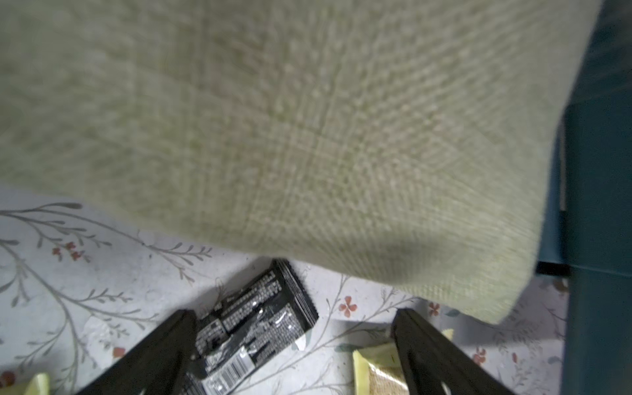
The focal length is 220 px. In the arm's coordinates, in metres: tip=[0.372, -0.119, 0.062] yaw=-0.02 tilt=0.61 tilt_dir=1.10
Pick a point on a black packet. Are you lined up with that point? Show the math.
Black packet: pixel (260, 318)
Spot straight below the gripper: (281, 288)
Offset right in the picture ~ -0.013 m
Offset up in the picture ~ -0.014 m
Picture right, in the arm's axes = (cos(yaw), sin(yaw)) = (cos(-0.02), sin(-0.02)) = (1.000, -0.020)
Picture up, in the arm's axes = (-sin(yaw), cos(yaw)) = (0.020, 1.000)
Move = offset right * picture right + offset up * picture up = -0.013 * (1.000, -0.020) + (-0.014) * (0.020, 1.000) = (-0.013, -0.014) m
New position = tip + move = (0.372, -0.119) + (-0.013, -0.014) = (0.359, -0.133) m
Length of the move = sqrt((-0.013)**2 + (-0.014)**2) = 0.019 m
Lined up (within 0.02 m)? 0.019 < 0.02, so yes
